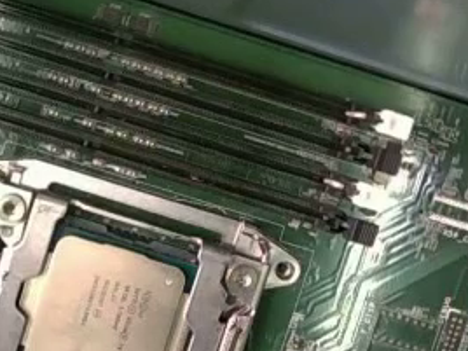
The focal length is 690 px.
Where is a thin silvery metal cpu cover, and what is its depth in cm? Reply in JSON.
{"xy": [215, 304], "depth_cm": 19.8}
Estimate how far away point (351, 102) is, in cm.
20.0
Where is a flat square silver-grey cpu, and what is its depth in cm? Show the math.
Pixel: (100, 316)
Endpoints: (22, 296), (171, 341)
Size in pixels = sqrt((171 - 22)^2 + (341 - 296)^2) = 156 px
Actual size ≈ 4.5 cm
Distance from the camera = focal length * actual size / size in pixels = 690 * 4.5 / 156 = 19.9 cm
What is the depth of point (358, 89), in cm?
20.1
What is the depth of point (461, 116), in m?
0.204
